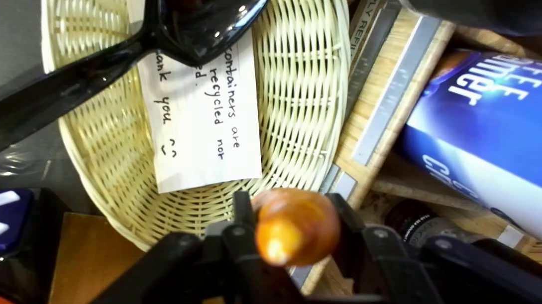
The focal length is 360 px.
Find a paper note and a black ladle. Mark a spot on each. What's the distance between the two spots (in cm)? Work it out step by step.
Paper note: at (200, 100), depth: about 24.5 cm
Black ladle: at (191, 28), depth: about 21.6 cm
Offset across the image: about 3.6 cm
Depth offset = 24.5 - 21.6 = 2.9 cm
Straight-line distance = sqrt(offset across the image^2 + depth offset^2) = sqrt(3.6^2 + 2.9^2) = 4.6 cm
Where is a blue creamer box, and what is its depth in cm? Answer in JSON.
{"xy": [470, 138], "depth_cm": 17.8}
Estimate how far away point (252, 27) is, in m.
0.24
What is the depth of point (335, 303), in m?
0.10
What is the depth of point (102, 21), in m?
0.21
